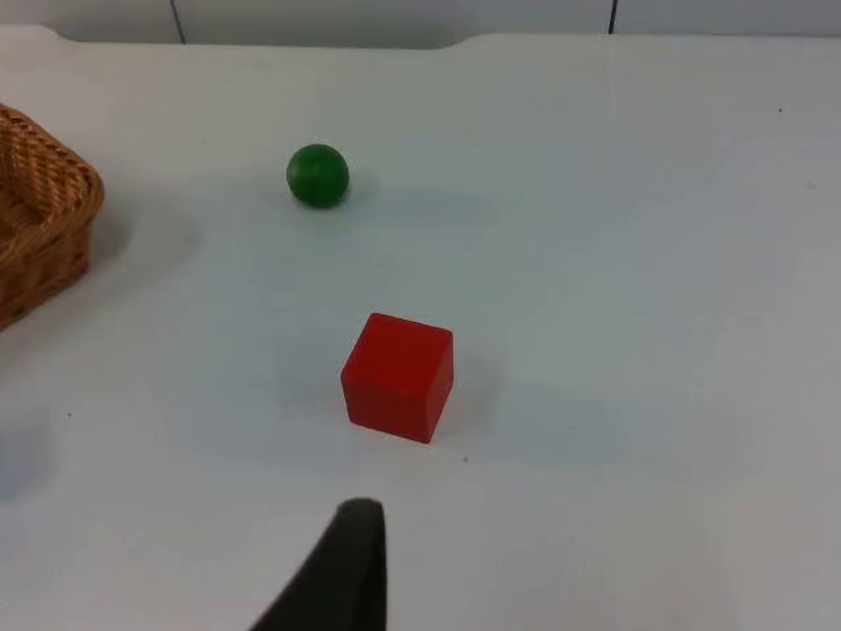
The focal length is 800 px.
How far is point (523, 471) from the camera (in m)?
0.443
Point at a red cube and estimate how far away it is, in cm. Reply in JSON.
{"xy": [398, 368], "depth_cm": 42.9}
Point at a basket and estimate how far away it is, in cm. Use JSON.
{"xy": [50, 189], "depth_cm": 55.5}
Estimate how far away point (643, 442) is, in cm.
45.2
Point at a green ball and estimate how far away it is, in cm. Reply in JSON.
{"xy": [317, 171], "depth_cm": 57.0}
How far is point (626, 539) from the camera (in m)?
0.415
